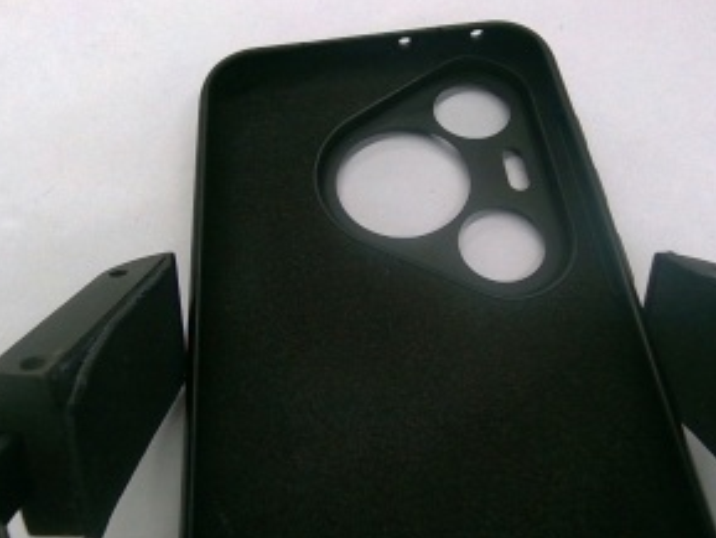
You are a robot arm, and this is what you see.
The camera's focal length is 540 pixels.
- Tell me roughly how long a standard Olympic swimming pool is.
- A standard Olympic swimming pool is 50 metres long.
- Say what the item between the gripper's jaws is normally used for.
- protecting a phone
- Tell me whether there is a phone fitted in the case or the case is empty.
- the case is empty
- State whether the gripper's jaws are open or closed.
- open, around the item
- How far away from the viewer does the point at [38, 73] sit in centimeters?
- 14.2 cm
